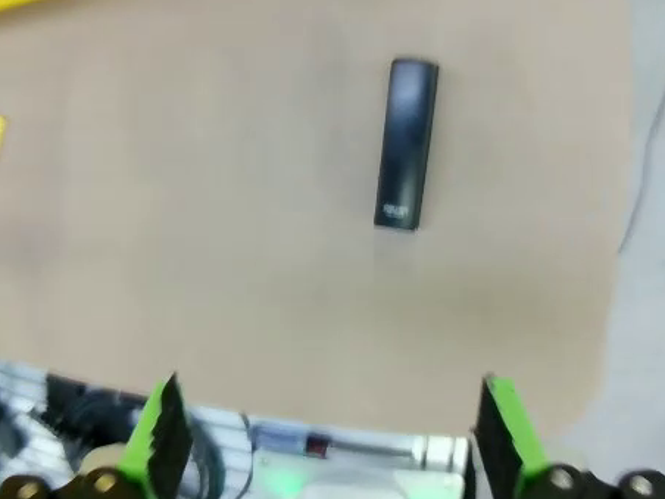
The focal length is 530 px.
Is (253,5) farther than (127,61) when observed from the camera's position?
No

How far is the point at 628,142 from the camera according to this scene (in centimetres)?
34.5

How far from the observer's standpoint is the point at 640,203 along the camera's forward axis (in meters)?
1.19

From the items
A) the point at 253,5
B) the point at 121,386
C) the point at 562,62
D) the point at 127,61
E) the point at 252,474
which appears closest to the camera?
the point at 562,62

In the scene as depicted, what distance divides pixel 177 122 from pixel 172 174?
4.2 centimetres

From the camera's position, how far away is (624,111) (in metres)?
0.34

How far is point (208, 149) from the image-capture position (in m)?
0.41

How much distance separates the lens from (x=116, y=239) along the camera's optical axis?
0.43m

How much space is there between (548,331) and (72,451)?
586mm

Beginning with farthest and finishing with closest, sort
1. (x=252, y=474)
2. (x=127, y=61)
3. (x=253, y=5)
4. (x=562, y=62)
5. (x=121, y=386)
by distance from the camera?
(x=252, y=474)
(x=121, y=386)
(x=127, y=61)
(x=253, y=5)
(x=562, y=62)

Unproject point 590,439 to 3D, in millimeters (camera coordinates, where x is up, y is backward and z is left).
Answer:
(-529, -1297, -711)

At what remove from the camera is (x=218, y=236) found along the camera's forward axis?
41.4 cm

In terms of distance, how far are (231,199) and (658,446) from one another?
1.46 m

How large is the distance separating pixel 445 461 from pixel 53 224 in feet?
1.55

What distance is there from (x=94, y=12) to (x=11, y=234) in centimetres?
22.7

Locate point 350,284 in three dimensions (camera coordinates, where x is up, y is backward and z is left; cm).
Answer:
(-2.6, -40.0, -1.4)

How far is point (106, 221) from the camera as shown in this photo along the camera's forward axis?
432mm

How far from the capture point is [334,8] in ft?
1.21

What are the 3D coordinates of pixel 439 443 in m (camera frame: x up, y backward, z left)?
(-0.215, -0.557, -0.117)

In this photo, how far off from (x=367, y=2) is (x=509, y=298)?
243mm

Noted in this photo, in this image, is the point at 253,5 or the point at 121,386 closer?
the point at 253,5

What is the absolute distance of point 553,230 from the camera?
366mm

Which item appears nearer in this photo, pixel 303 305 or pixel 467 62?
pixel 467 62
